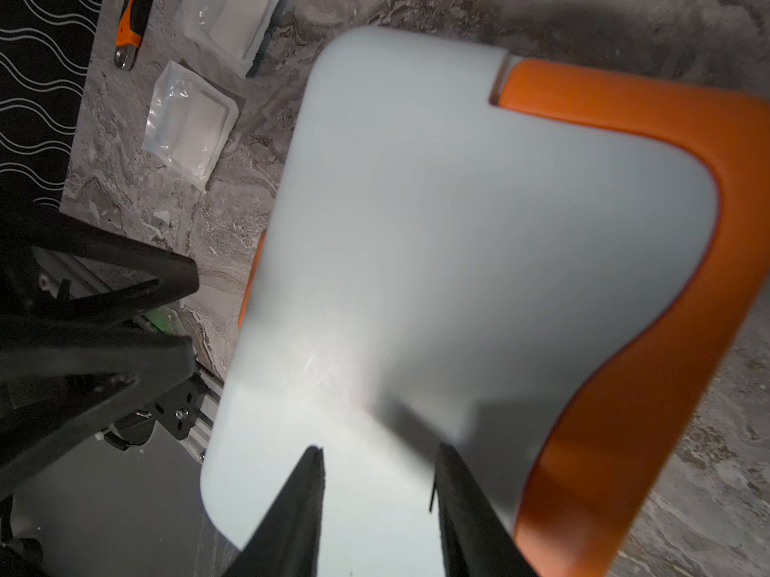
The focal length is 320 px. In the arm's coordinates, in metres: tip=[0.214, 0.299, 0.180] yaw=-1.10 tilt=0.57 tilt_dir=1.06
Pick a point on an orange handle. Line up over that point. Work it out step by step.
Orange handle: pixel (750, 231)
Where the gripper would land: (402, 439)
Error right in the picture: about 0.088 m
Error up in the picture: about 0.062 m
Picture right, in the arm's axes = (cos(yaw), sin(yaw)) = (cos(-1.10), sin(-1.10)) = (0.454, -0.891)
Picture up, in the arm's axes = (-sin(yaw), cos(yaw)) = (0.891, 0.454)
Move = error right * picture right + error up * picture up = 0.088 * (0.454, -0.891) + 0.062 * (0.891, 0.454) = (0.095, -0.050) m
Goal = tip + move = (0.214, 0.299) + (0.095, -0.050) = (0.309, 0.249) m
Length of the move = sqrt(0.095^2 + (-0.050)^2) = 0.107 m
Lined up before the move (within 0.02 m)? 0.107 >= 0.02, so no
